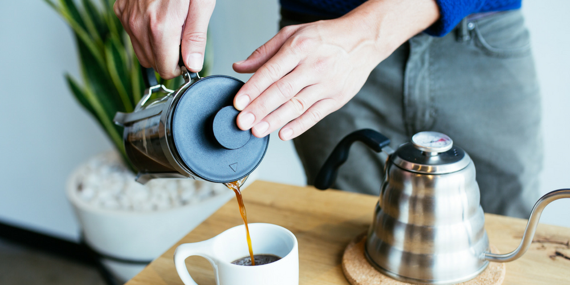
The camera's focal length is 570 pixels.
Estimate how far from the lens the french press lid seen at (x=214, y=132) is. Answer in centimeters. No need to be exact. approx. 54 centimeters
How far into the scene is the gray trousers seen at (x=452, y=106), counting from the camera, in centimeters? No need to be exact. approx. 88 centimeters
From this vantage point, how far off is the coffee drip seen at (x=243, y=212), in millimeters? approx. 622 millimeters
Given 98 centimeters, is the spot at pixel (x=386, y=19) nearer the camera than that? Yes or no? yes
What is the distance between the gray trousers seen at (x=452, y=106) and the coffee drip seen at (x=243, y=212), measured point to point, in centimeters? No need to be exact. approx. 42 centimeters
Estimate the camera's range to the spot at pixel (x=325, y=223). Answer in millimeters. approx. 751 millimeters
